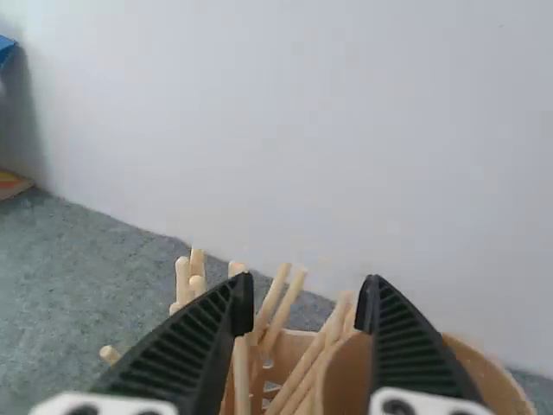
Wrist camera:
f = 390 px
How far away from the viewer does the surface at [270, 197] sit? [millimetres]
395 mm, roughly.
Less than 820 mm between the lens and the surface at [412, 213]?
Yes
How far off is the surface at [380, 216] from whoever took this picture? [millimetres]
It's 357 mm away.
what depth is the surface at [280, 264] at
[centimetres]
Its depth is about 43.1 cm.
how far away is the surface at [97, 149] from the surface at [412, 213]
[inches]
I get 14.1 in.
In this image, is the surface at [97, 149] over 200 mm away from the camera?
Yes
